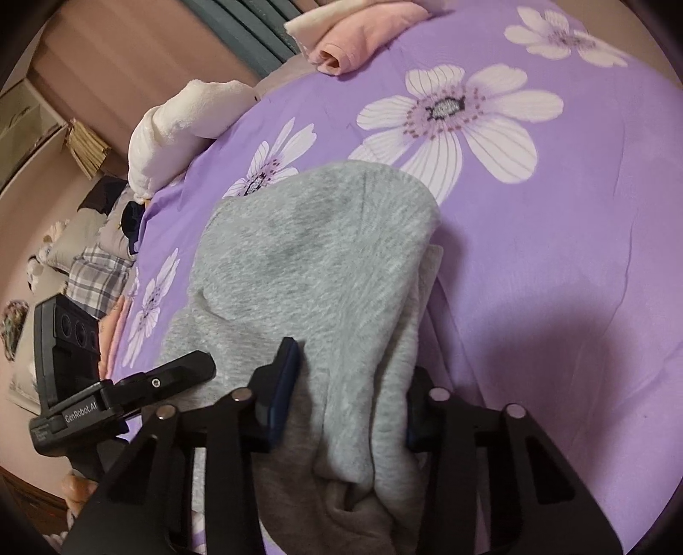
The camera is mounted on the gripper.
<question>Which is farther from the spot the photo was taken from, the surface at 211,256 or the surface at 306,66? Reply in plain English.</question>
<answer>The surface at 306,66, it's more distant.</answer>
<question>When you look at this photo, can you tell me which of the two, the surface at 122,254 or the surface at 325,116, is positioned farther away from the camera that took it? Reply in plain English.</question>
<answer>The surface at 122,254 is more distant.</answer>
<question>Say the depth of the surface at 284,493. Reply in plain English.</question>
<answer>Depth: 7.0 cm.</answer>
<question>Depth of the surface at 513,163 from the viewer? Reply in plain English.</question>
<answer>Depth: 13.5 cm.</answer>
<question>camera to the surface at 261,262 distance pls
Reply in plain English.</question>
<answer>That's 14.3 cm.</answer>
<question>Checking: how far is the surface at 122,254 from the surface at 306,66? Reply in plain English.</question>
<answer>~99.7 cm</answer>
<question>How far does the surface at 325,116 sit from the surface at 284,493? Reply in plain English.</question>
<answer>Estimated: 41.3 cm.</answer>
